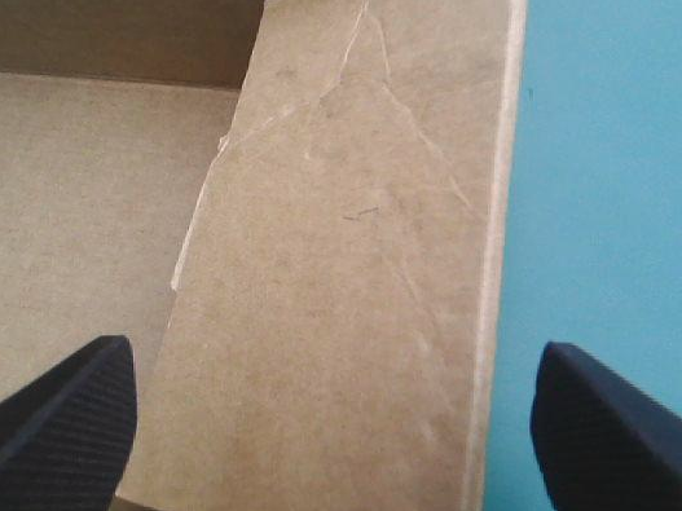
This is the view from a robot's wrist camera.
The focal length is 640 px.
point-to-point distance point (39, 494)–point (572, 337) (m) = 0.212
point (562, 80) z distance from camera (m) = 0.300
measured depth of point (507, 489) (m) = 0.238
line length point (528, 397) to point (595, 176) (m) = 0.101
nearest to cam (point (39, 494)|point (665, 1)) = point (39, 494)
